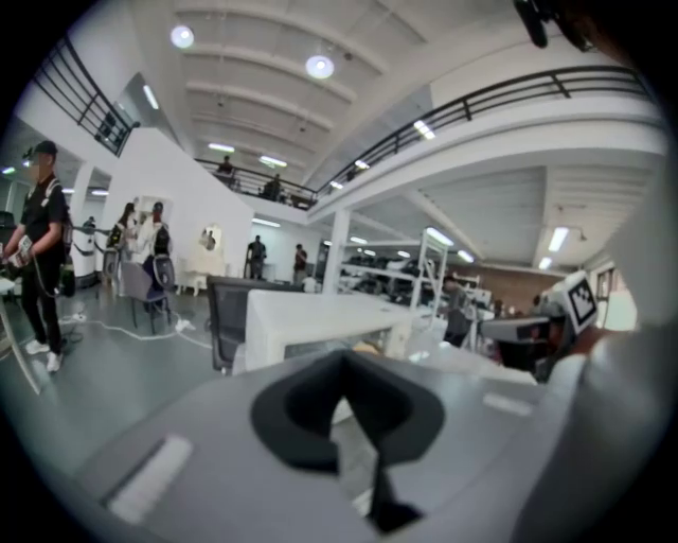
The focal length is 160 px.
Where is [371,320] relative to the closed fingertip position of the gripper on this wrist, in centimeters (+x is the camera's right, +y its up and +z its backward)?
(6.3, -6.0, -25.1)

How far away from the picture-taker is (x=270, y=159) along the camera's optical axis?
597.4 centimetres

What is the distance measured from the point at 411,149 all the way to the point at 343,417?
8.379 ft

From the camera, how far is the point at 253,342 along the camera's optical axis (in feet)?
0.986

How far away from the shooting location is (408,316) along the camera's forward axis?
0.454 meters

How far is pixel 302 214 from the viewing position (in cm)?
512.5

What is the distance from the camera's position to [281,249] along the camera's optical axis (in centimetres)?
584.9

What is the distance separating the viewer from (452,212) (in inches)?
108.91

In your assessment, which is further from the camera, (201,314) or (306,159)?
(306,159)

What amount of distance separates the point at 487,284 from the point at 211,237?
8.320 m

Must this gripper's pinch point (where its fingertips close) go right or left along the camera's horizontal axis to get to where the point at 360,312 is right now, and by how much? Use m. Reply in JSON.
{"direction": "right", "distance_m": 0.045}

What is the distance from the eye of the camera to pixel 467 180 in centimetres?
175.9

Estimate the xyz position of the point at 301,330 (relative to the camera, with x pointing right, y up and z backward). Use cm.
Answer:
(-6.4, -9.4, -24.7)

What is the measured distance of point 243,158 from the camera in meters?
5.787

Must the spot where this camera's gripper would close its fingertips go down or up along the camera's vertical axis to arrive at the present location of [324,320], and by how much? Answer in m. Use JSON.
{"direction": "down", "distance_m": 0.043}

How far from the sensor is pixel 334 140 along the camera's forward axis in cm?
447.4

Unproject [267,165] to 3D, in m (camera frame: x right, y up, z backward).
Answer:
(-3.563, 5.180, -6.508)

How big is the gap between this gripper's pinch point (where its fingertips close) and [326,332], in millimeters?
176

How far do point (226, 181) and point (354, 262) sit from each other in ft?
15.401

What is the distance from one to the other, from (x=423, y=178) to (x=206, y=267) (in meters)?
4.048

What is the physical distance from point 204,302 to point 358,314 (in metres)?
3.382

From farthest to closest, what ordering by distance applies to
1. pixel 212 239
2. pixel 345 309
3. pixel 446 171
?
pixel 212 239 → pixel 446 171 → pixel 345 309

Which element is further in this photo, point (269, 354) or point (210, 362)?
point (210, 362)

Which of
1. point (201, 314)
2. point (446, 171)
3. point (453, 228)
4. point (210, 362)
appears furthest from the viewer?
point (453, 228)

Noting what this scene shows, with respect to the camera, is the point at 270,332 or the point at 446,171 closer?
the point at 270,332

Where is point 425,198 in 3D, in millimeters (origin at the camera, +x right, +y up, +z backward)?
(1484, 1295, -2467)

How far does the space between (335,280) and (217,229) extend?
2.777 metres
